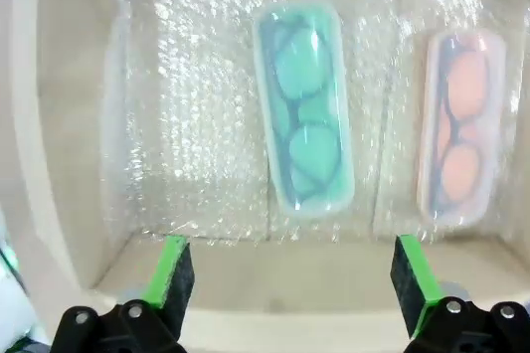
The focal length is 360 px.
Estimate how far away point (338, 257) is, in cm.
29.5
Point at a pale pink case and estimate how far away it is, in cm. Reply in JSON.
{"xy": [461, 139], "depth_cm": 26.7}
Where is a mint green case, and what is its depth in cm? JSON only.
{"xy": [304, 118], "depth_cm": 25.7}
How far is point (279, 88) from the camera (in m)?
0.245
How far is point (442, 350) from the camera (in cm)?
8.0
